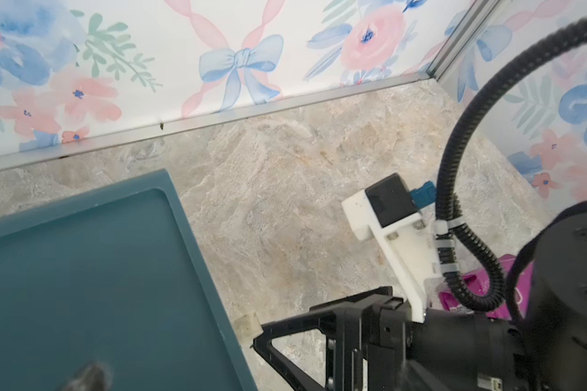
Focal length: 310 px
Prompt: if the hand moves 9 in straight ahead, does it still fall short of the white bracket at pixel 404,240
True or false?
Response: false

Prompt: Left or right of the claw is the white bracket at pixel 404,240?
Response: right

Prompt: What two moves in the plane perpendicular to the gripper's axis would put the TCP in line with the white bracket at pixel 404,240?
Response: right by 4.0 in, then down by 1.1 in

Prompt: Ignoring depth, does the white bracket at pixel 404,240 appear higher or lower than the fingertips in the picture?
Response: higher

